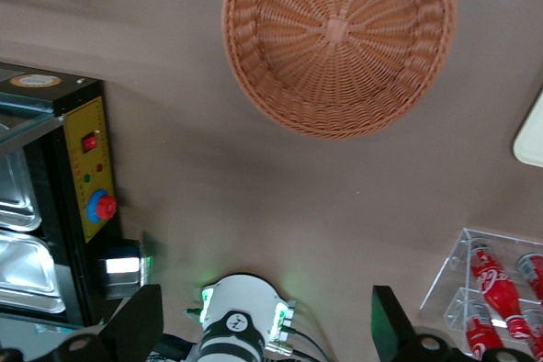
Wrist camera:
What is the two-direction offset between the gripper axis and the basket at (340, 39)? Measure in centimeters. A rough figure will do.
8 centimetres to the right, then 19 centimetres up
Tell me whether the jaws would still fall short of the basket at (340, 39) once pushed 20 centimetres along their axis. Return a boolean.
true
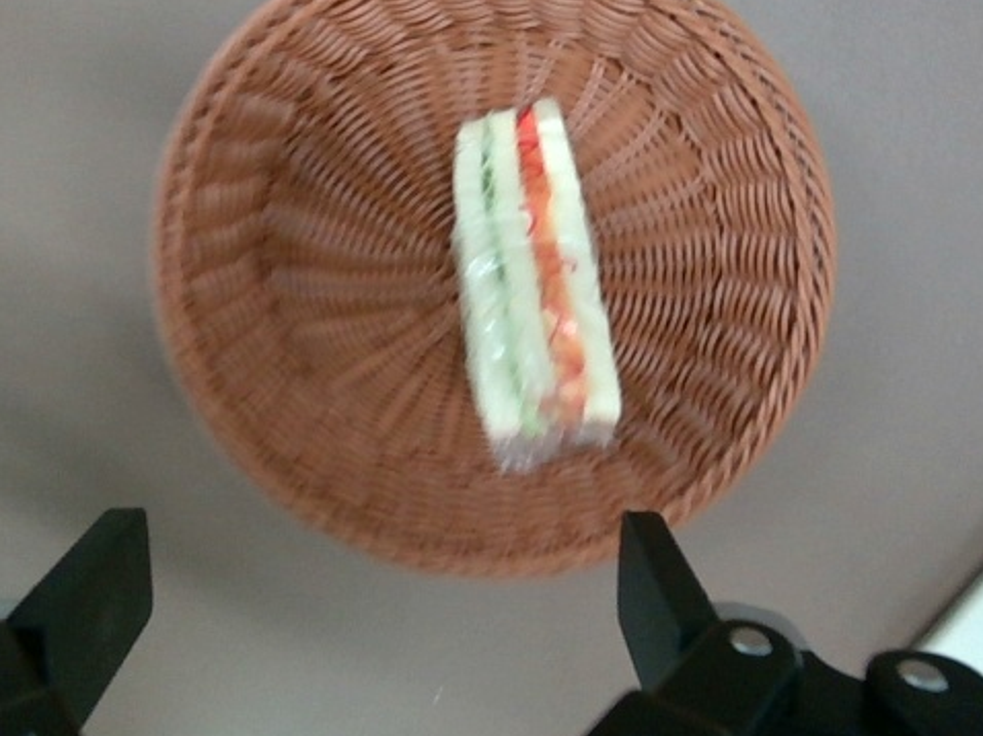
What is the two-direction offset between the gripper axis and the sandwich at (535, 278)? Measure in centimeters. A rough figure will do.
4 centimetres to the right, then 3 centimetres up
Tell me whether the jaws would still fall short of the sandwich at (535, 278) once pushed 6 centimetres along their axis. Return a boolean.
true
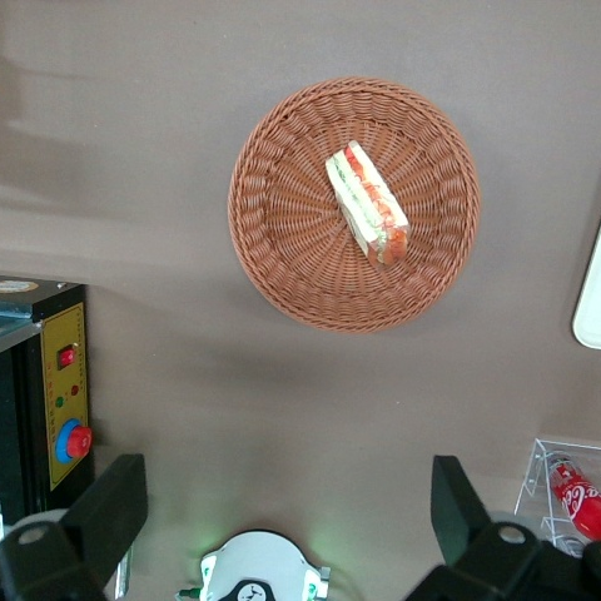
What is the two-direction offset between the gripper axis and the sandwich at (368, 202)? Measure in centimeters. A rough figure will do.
6 centimetres to the right, then 10 centimetres up
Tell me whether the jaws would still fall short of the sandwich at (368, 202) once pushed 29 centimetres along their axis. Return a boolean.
true
